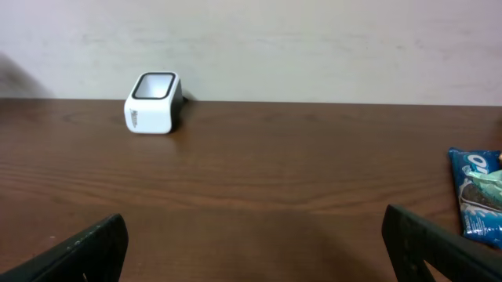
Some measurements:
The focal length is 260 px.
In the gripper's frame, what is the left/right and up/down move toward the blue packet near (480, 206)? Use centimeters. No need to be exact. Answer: To line the gripper up with the blue packet near (480, 206) in its own frame, it should move 27cm to the right and 12cm down.
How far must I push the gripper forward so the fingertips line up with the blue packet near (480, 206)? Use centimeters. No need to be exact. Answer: The blue packet near (480, 206): 16cm.
